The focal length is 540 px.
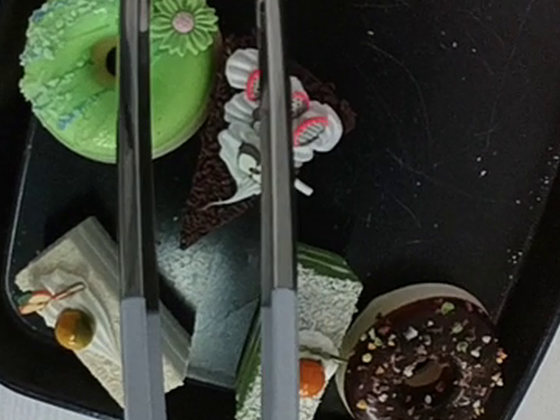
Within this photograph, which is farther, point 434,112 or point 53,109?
point 434,112

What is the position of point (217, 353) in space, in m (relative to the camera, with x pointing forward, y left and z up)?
(0.215, 0.025, -0.060)

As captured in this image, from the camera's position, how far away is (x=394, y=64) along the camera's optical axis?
195 millimetres

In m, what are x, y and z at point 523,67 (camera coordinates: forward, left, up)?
(0.200, -0.101, 0.057)

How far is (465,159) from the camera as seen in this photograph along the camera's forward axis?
20.6cm

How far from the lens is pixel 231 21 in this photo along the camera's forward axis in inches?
7.32

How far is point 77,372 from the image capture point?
200 millimetres

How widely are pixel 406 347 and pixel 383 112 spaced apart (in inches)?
3.44

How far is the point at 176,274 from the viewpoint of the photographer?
20.5cm

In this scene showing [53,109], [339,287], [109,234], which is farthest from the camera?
[109,234]

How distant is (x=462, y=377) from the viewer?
195 millimetres

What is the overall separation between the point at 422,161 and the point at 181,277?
0.105 meters

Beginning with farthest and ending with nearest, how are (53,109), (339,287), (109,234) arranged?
1. (109,234)
2. (339,287)
3. (53,109)

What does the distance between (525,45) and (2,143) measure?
208 mm

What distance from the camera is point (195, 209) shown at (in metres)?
0.170

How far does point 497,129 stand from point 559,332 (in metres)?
0.106

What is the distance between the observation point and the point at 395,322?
0.190 m

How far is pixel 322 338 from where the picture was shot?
0.176 meters

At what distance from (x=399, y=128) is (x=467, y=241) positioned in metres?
0.057

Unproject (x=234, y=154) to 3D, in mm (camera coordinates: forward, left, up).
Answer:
(163, 14, 17)

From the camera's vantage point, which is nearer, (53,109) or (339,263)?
(53,109)

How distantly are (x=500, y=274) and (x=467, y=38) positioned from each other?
10.0cm
